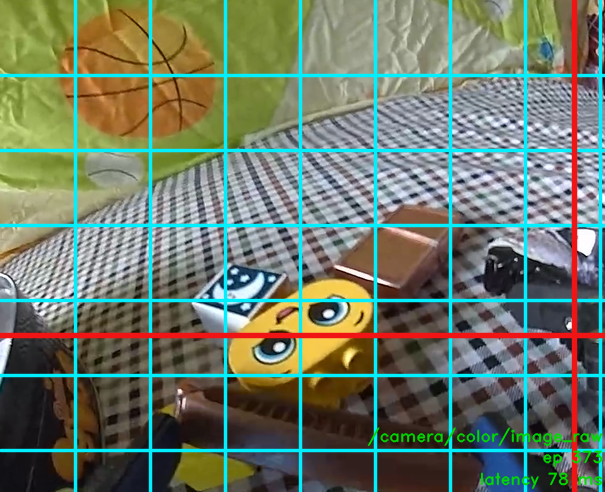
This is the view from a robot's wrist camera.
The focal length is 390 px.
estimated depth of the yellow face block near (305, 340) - 143 mm
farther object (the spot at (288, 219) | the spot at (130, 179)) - the spot at (130, 179)
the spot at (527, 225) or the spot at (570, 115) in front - the spot at (527, 225)
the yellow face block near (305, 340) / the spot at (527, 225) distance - 171 mm
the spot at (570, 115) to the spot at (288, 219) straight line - 364 mm
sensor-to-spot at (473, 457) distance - 91 mm
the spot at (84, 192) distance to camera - 401 mm
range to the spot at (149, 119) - 379 mm
